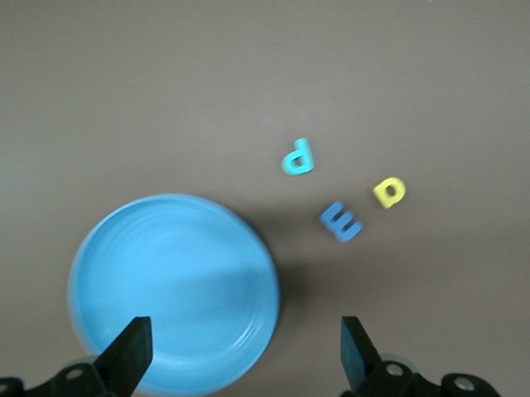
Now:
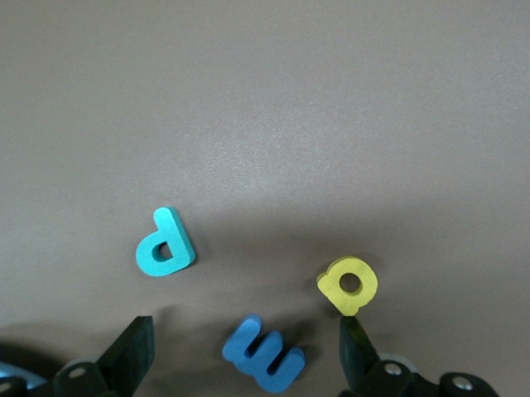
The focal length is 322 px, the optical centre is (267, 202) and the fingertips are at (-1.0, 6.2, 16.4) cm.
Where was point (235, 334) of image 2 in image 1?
[329, 208]
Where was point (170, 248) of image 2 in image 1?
[301, 160]
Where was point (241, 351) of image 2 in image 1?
[330, 218]
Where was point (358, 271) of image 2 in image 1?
[396, 185]
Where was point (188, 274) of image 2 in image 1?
[307, 175]
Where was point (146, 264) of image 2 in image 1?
[287, 168]
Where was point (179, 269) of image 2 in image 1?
[305, 172]
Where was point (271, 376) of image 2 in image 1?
[342, 233]
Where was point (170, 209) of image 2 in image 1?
[304, 139]
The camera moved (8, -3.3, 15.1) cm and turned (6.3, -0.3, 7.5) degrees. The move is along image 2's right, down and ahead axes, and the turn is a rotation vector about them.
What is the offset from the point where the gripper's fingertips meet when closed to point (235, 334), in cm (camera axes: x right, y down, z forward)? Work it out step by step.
Same point in image 1: (329, 208)
Lens distortion: small
Corrected for the turn = (329, 208) rotated by (-6.3, 0.3, -7.5) degrees = (334, 235)
Disparity in x = 334 - 235 = 99 px
Pixels from centre = 334 - 267 = 67 px
Depth = (focal length · move right - pixels from centre · move ahead) / disparity = (322 · 8 - 67 · 15.1) / 99 = (2576 - 1011.7) / 99 = 1564.3 / 99 = 15.8 cm
Right of the camera = (x - centre x) · depth / focal length = (235 - 267) · 15.8 / 322 = -1.6 cm
Down from the camera = (y - centre y) · depth / focal length = (334 - 202) · 15.8 / 322 = 6.5 cm
From the fingertips = (right, down, depth) - fingertips = (-1.6, 6.5, 15.8) - (-1.0, 6.2, 16.4) = (-0.6, 0.3, -0.6) cm
If I closed now, would that point be between the fingertips? yes
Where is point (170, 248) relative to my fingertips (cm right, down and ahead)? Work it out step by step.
Same point in image 1: (301, 160)
Lens distortion: small
Corrected for the turn = (301, 160) rotated by (-6.3, 0.3, -7.5) degrees = (299, 191)
Disparity in x = 299 - 170 = 129 px
Pixels from centre = 299 - 267 = 32 px
Depth = (focal length · move right - pixels from centre · move ahead) / disparity = (322 · 8 - 32 · 15.1) / 129 = (2576 - 483.2) / 129 = 2092.8 / 129 = 16.2 cm
Right of the camera = (x - centre x) · depth / focal length = (170 - 267) · 16.2 / 322 = -4.9 cm
Down from the camera = (y - centre y) · depth / focal length = (248 - 202) · 16.2 / 322 = 2.3 cm
From the fingertips = (right, down, depth) - fingertips = (-4.9, 2.3, 16.2) - (-1.0, 6.2, 16.4) = (-3.9, -3.9, -0.2) cm
If I closed now, would that point be between the fingertips? no
